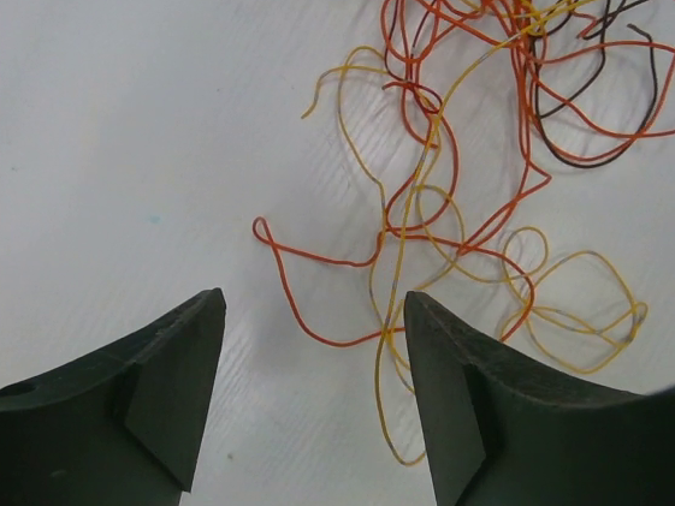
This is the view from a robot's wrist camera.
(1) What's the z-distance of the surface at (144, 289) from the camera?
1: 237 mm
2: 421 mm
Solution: 1
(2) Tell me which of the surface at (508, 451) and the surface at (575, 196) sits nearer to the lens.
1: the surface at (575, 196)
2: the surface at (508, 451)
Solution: 2
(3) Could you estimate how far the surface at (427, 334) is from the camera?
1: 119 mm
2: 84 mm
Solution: 1
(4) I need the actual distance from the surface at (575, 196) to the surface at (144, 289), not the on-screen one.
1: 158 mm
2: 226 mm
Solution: 2
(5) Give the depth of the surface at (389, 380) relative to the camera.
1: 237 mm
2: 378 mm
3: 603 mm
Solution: 1
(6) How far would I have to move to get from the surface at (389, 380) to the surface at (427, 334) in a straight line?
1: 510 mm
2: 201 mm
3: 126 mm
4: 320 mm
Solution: 3
